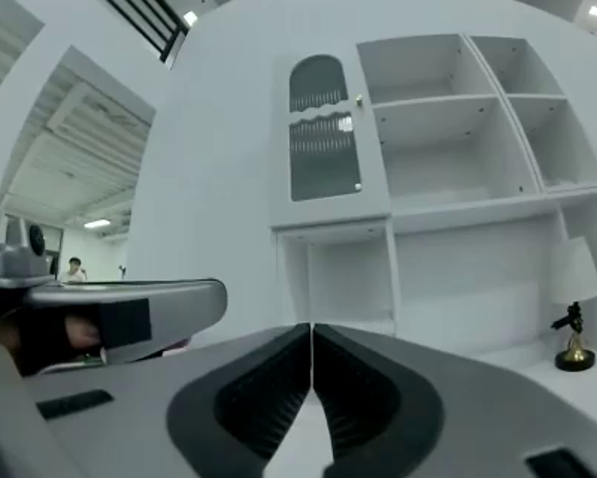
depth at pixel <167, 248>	41.5 in
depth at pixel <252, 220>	35.7 in
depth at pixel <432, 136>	26.0 in
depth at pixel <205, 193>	40.2 in
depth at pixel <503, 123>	17.5 in
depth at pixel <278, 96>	24.9 in
